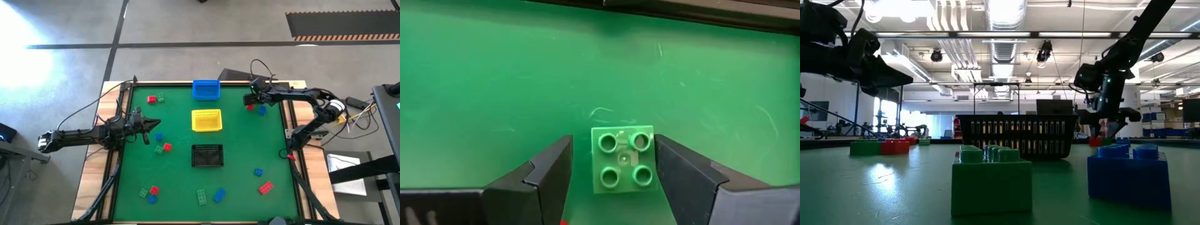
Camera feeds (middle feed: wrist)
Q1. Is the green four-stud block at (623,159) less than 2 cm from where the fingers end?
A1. Yes

